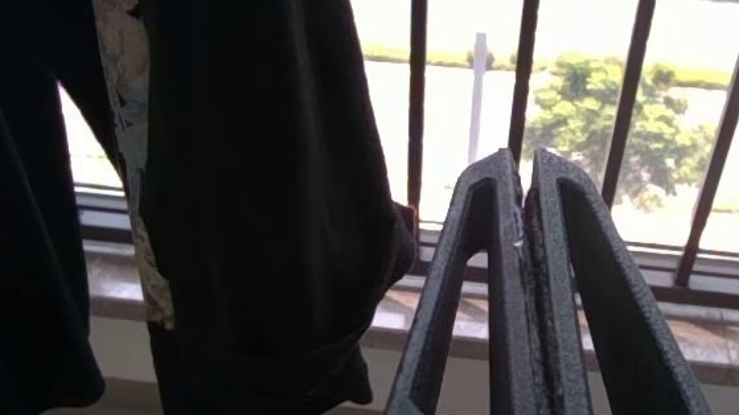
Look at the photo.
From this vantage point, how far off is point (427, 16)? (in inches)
about 39.2 inches
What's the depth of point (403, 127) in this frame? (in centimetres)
about 110.7 centimetres
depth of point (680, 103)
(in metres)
about 1.029 metres
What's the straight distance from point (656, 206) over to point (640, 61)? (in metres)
about 0.251 metres
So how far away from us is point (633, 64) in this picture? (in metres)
about 0.978 metres
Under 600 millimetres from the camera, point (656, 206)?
no
